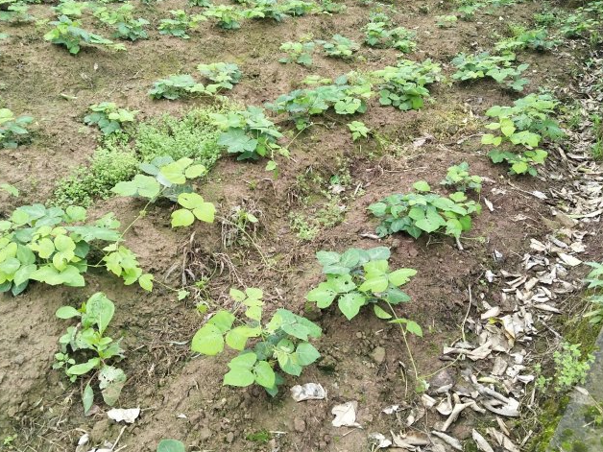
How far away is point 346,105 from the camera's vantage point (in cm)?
431

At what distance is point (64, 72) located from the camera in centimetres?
479

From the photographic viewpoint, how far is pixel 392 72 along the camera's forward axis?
4781mm

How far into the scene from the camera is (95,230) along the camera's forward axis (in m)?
2.70

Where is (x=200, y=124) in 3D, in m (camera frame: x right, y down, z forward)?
(-0.93, -0.94, 4.16)

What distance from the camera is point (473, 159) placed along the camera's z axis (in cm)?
381

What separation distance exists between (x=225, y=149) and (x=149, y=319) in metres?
1.70

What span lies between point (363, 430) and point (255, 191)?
1.92 meters

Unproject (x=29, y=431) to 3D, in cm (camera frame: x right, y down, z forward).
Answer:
(-130, 98, 220)

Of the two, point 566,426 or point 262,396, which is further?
point 262,396

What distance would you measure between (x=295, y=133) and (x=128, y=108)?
1626 mm

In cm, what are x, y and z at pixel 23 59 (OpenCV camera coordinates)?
(-295, -178, 483)

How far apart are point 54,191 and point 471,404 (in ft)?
10.4

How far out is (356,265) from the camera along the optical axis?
2606mm

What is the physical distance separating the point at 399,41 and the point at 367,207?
139 inches

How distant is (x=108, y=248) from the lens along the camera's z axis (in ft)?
8.81

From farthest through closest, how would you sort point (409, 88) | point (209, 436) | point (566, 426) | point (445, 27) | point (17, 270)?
point (445, 27) → point (409, 88) → point (17, 270) → point (209, 436) → point (566, 426)

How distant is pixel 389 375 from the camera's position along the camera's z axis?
2.43 m

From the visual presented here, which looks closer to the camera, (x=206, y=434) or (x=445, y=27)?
(x=206, y=434)

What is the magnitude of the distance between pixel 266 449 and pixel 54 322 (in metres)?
1.34

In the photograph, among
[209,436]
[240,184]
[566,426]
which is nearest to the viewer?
[566,426]

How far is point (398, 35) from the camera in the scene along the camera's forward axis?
6.10m

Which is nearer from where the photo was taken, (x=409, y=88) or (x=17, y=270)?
(x=17, y=270)
